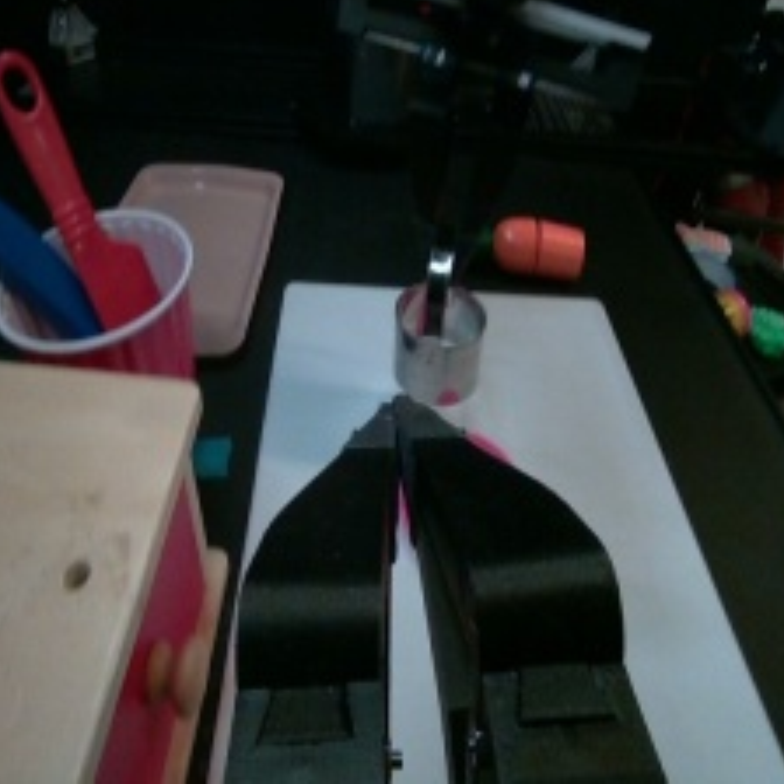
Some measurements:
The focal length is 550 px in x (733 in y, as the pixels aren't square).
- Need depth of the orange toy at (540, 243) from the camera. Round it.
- approximately 46 centimetres
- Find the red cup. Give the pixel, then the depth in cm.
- (155, 348), 27 centimetres
